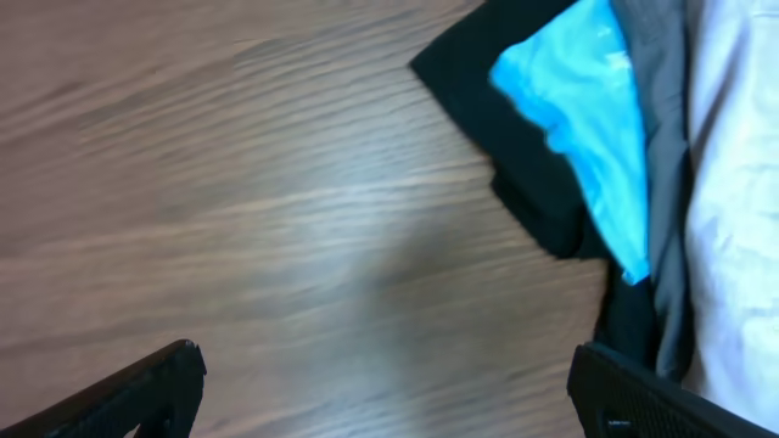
Q: Should the light blue garment at x=561, y=73 be moved right or left so that it lands in the horizontal middle of the photo?
A: Left.
Q: From what you can see on screen, is the black garment at x=533, y=184 up or down from the light blue garment at x=561, y=73?
A: Down.
Q: To bring the grey garment at x=650, y=18 to the black garment at x=533, y=184, should the robot move it toward the left or the right side of the image?
A: Left.
